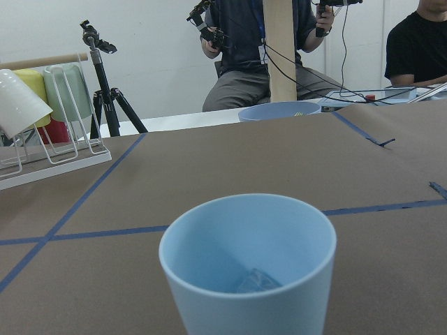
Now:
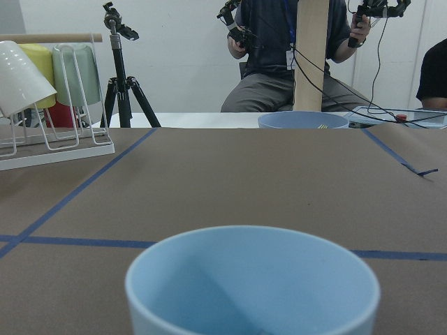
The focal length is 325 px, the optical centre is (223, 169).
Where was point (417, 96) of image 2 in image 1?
[385, 75]
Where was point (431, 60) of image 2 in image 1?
[394, 40]
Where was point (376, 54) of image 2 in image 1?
[342, 40]
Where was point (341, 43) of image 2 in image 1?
[309, 34]
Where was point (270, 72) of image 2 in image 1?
[245, 68]
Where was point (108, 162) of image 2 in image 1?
[108, 168]
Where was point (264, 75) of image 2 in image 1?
[239, 72]
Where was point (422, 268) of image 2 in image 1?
[379, 216]
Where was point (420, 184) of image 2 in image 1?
[381, 153]
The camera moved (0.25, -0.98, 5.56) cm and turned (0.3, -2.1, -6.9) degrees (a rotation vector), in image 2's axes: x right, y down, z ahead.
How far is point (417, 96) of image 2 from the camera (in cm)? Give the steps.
In image 1: (385, 75)
Lens distortion: small
With the camera's turn undone = (385, 75) rotated by (-0.3, 2.1, 6.9) degrees = (410, 96)
Disparity in x = 410 - 417 = -7 px, too small to triangulate
Depth ≈ 146.2 cm
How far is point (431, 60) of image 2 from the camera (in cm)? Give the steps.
In image 1: (394, 40)
Lens distortion: small
With the camera's turn undone = (394, 40) rotated by (-0.3, 2.1, 6.9) degrees = (424, 62)
Disparity in x = 424 - 431 = -7 px, too small to triangulate
Depth ≈ 141.0 cm
